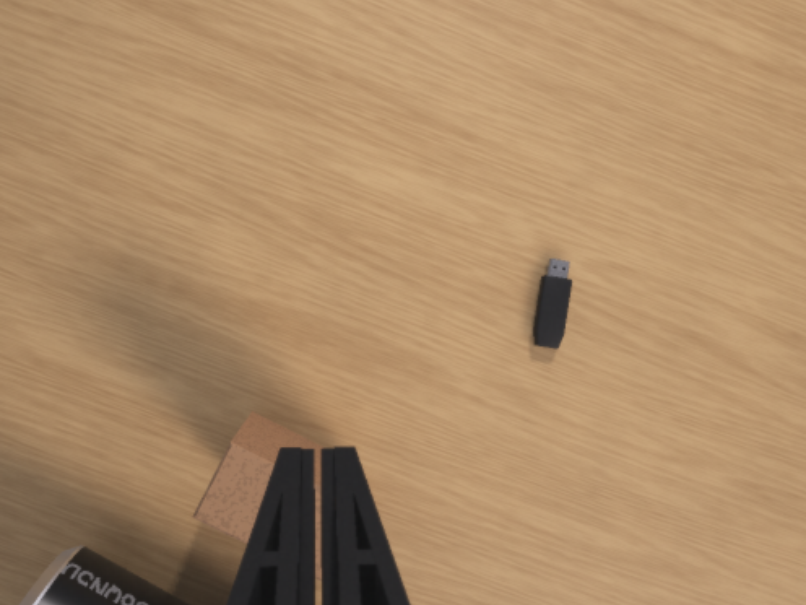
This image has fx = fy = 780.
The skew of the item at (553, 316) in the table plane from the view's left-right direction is 81 deg.
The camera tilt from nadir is 7 deg.
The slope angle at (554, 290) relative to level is 0 deg.
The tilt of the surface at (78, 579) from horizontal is 67 deg.
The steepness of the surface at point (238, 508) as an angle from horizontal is 0 deg.
